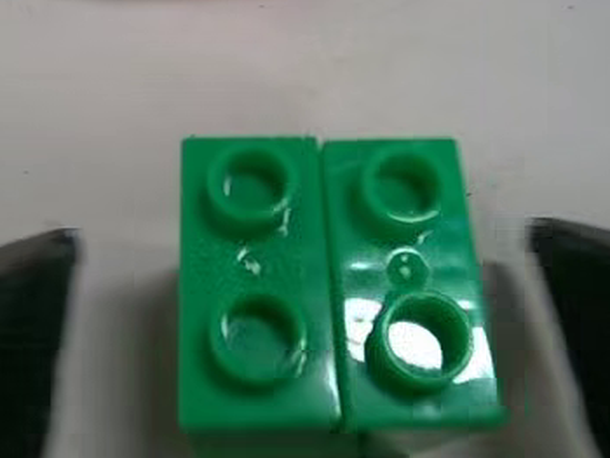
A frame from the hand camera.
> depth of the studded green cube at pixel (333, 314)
Around 8 cm.
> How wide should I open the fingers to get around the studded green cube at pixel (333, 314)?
Around 3 cm.
